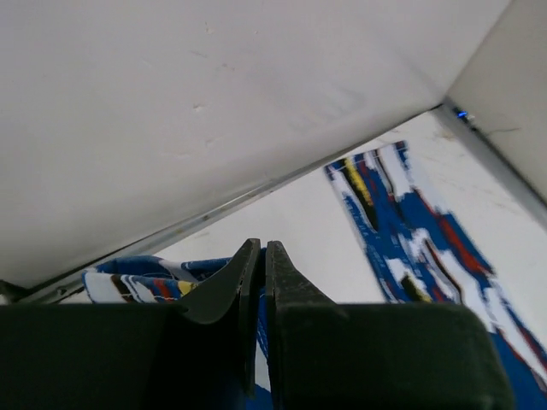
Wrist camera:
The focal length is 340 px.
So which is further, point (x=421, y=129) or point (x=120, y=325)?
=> point (x=421, y=129)
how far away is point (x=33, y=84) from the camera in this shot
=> 21.9 centimeters
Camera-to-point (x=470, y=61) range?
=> 53.1 centimeters
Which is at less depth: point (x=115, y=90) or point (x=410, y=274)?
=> point (x=115, y=90)
